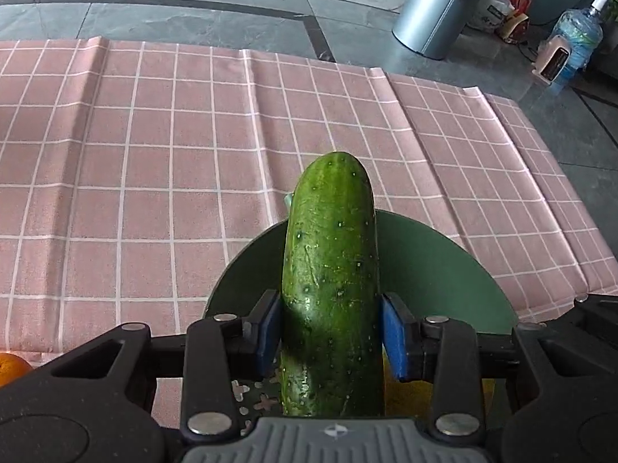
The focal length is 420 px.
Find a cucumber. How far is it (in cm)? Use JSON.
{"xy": [331, 352], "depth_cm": 12.7}
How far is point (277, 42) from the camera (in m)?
1.24
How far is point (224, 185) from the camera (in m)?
0.33
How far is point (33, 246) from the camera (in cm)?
23.6
